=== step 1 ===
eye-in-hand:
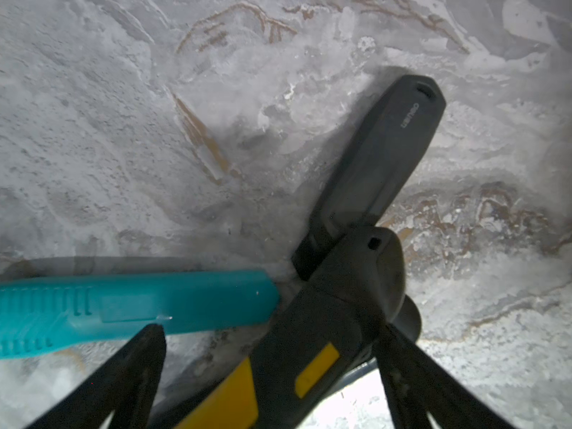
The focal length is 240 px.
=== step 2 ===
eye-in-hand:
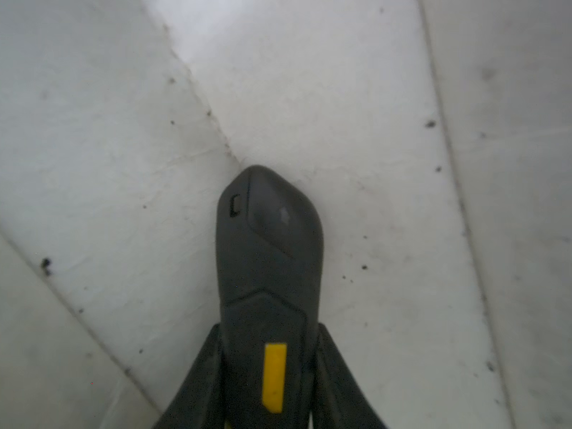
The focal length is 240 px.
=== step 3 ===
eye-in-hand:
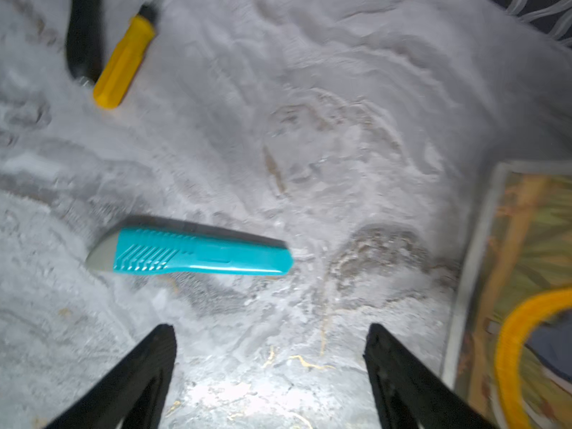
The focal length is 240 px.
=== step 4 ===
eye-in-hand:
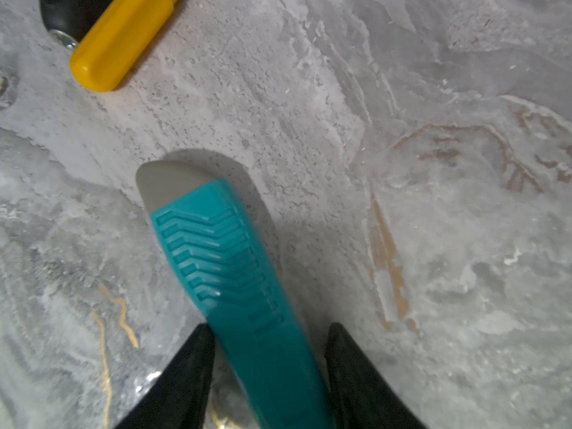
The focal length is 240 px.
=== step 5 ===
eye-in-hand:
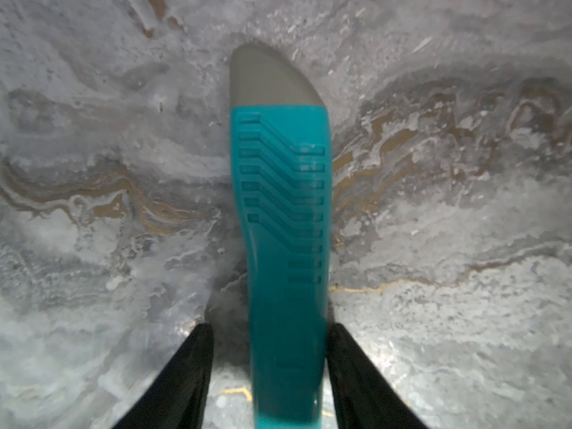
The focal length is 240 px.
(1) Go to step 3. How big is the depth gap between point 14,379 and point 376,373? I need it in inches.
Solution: about 2.5 inches
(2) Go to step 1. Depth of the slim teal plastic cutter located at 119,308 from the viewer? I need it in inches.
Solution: about 4.2 inches
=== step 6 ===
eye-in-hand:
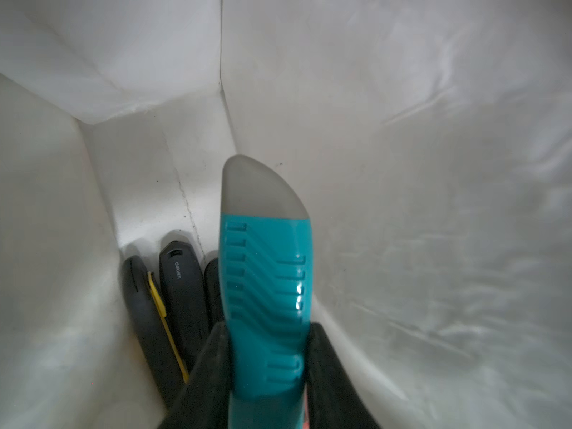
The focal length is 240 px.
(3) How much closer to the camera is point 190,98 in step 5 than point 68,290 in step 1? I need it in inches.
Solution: 0.9 inches
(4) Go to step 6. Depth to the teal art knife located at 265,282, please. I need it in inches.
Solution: about 3.2 inches
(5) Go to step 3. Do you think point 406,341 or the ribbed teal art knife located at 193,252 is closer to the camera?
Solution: the ribbed teal art knife located at 193,252
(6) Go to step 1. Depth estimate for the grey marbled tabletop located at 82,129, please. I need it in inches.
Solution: about 4.7 inches
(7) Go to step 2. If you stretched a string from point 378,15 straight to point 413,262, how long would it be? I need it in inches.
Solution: about 3.4 inches
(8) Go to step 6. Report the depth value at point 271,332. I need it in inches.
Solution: about 3.2 inches
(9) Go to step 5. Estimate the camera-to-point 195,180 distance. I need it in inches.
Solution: about 3.4 inches
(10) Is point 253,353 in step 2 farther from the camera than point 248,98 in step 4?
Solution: no
